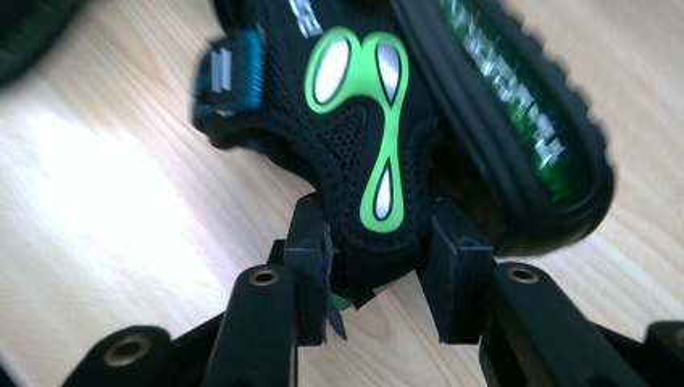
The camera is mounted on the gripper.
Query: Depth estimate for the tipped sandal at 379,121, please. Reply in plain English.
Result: I'd estimate 8.2cm.
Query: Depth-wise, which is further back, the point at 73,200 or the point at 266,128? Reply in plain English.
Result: The point at 73,200, by depth.
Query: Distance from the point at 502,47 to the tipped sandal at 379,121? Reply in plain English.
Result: They're about 3.1cm apart.
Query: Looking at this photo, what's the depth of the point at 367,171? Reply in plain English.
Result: It's 8.3cm away.
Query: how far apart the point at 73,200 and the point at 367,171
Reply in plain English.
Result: About 14.1cm apart.
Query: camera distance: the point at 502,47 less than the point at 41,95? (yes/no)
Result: yes
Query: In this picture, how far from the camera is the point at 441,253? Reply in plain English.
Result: Looks like 7.9cm.
